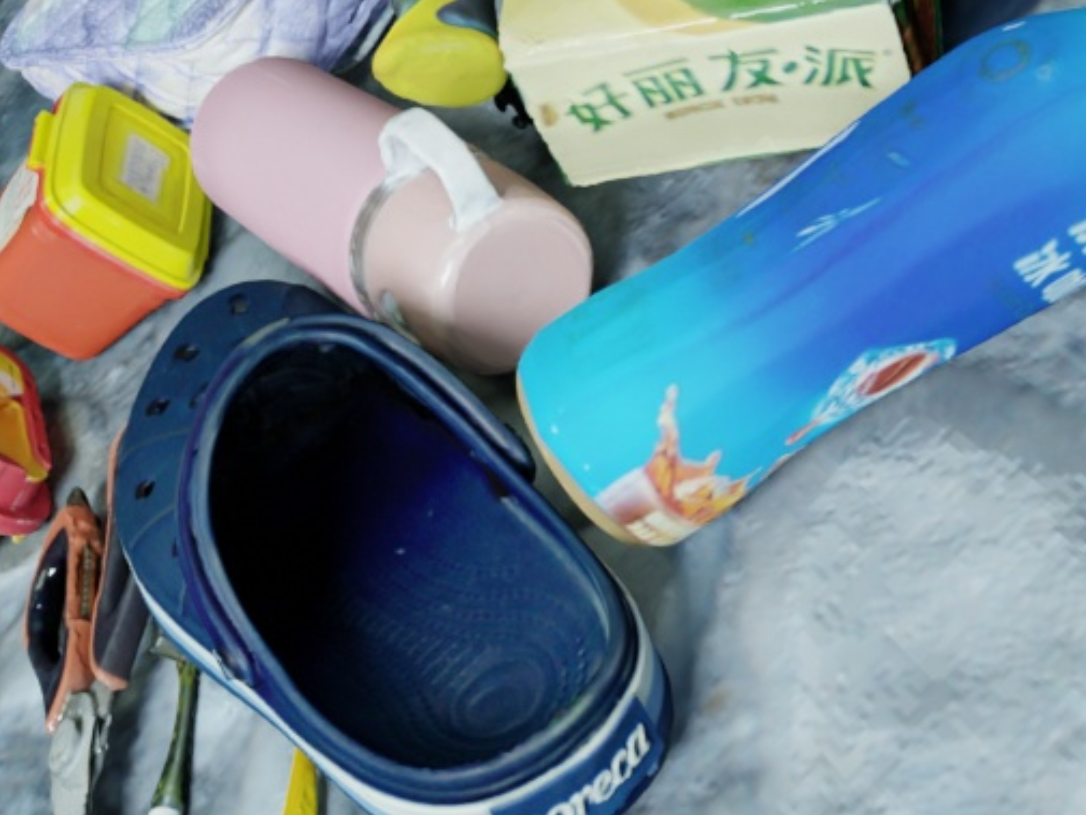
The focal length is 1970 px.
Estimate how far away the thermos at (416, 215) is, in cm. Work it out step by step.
Edge pixels: (211, 88), (552, 321)
Physical size across the view ~ 13.7 cm
Size in pixels = sqrt((552 - 211)**2 + (321 - 88)**2) = 413 px
Depth = focal length * physical size / size in pixels = 1970 * 13.7 / 413 = 65.3 cm
